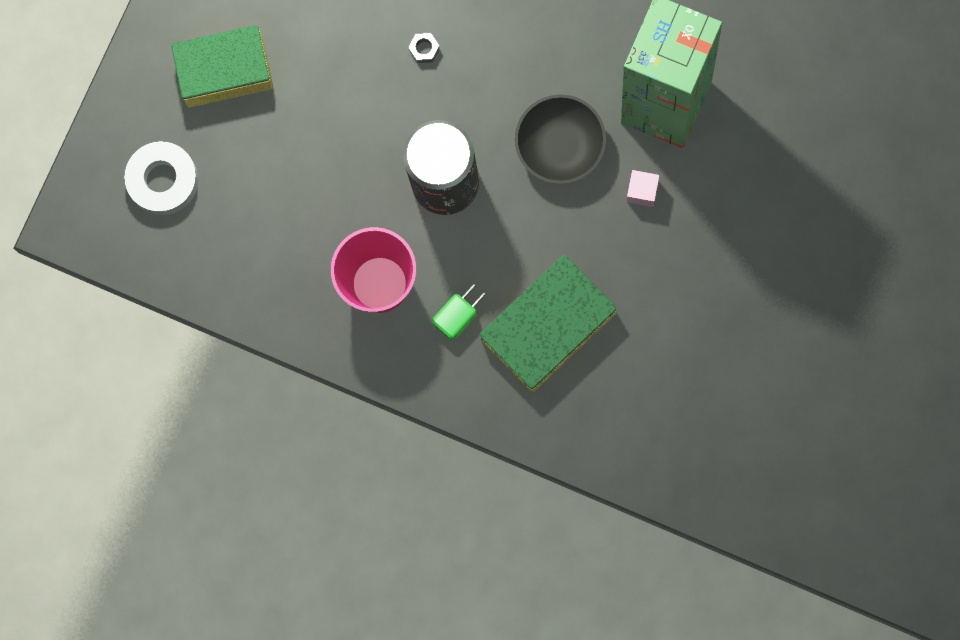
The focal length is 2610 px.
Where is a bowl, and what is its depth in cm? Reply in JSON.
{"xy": [560, 139], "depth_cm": 253.6}
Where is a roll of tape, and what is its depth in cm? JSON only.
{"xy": [147, 163], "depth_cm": 253.4}
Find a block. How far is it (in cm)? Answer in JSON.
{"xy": [642, 188], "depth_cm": 250.2}
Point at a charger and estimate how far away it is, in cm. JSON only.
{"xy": [455, 315], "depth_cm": 249.5}
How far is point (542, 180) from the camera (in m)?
2.534
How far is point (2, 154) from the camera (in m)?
3.378
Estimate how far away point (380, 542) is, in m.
3.273
